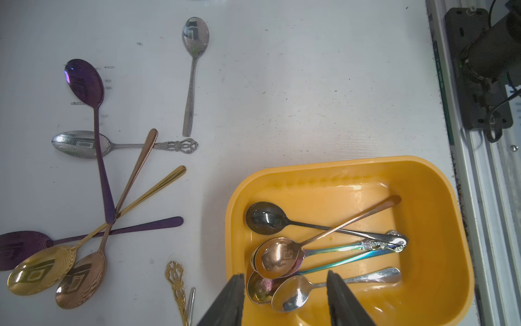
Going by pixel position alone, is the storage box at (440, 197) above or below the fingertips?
above

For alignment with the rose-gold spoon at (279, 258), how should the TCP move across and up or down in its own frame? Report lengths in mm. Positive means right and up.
(6, -87)

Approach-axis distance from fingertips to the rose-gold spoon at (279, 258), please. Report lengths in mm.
83

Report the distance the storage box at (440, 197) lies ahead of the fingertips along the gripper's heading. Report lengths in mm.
112

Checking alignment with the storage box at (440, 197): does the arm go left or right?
right

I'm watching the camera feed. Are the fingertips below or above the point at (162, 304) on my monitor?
above

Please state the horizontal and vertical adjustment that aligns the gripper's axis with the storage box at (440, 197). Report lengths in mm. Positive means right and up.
(189, -29)

